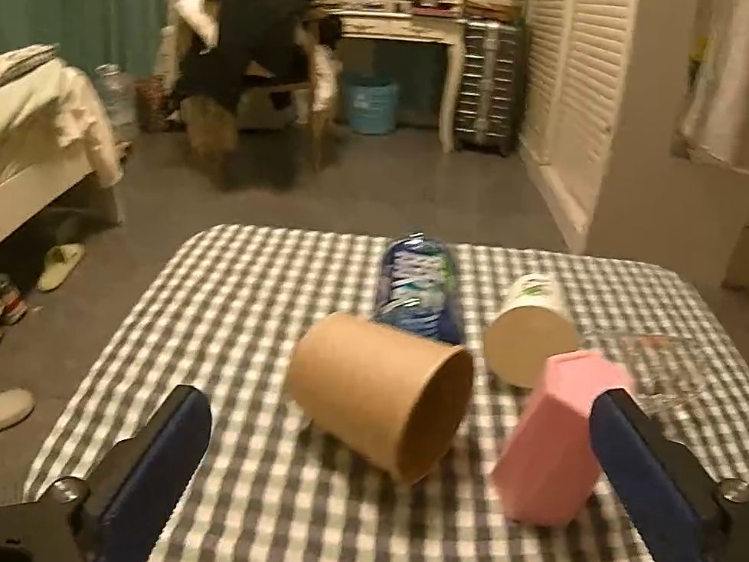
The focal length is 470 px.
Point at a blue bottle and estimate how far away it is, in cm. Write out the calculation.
Location: (417, 289)
Opposite edges: (380, 282), (457, 291)
Size in the image = √((457 - 380)² + (291 - 282)²) = 78 px
True size ≈ 5.8 cm
Distance = focal length × true size / size in the image = 470 × 5.8 / 78 = 34.9 cm
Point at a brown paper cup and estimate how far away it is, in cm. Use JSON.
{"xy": [382, 392], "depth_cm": 23.2}
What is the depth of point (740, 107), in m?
1.049
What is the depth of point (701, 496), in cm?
6.6
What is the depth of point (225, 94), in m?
1.636
